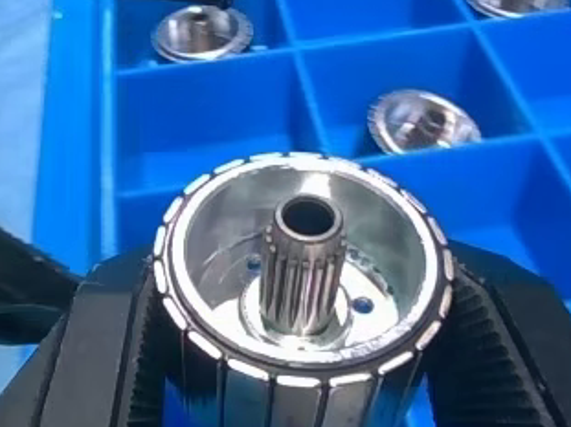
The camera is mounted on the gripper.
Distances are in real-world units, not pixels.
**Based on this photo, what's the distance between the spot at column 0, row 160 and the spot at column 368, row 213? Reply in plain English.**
Roughly 197 millimeters in a straight line.

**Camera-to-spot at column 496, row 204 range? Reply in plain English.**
About 212 millimeters.

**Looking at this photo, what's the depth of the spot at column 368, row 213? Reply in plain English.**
Its depth is about 92 millimeters.

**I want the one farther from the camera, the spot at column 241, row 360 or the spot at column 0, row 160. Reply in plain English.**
the spot at column 0, row 160

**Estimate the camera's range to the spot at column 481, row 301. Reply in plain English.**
Around 81 millimeters.

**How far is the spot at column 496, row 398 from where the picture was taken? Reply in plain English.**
Looks like 75 millimeters.

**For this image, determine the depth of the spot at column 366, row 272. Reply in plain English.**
Depth: 93 millimeters.

